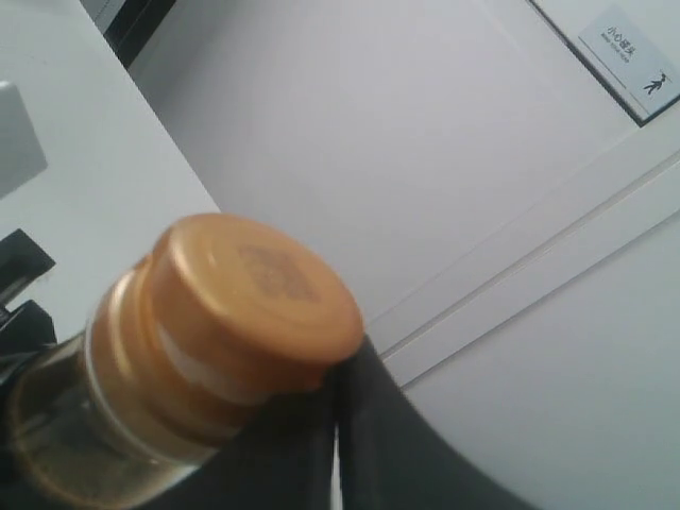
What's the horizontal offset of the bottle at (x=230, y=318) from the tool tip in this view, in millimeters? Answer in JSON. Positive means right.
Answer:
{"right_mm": -18}
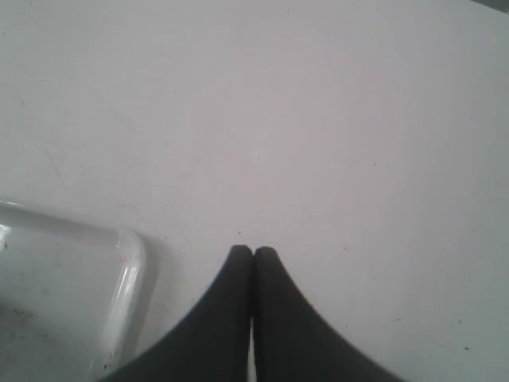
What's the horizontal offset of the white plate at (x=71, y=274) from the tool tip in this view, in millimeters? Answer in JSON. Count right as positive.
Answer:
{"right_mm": -135}
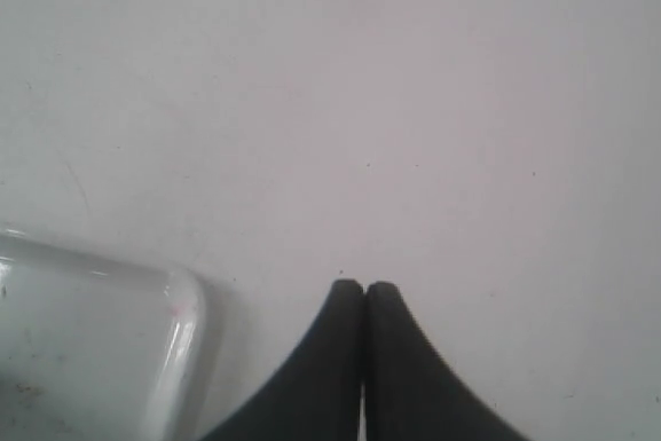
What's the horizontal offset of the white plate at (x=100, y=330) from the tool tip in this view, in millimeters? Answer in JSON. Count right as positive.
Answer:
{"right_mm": -137}
